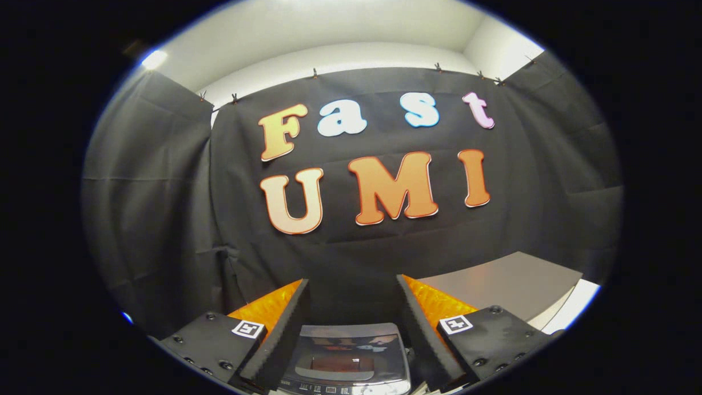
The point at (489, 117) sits 807 millimetres from the camera.
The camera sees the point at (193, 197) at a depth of 723 millimetres.
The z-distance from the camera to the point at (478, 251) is 721 millimetres.
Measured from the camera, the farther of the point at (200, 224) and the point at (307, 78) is the point at (307, 78).
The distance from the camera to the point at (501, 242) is 713 millimetres.
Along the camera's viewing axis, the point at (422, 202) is 776 millimetres out.
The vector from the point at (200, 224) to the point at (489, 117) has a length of 1763 millimetres.
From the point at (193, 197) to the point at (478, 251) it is 1474 millimetres.
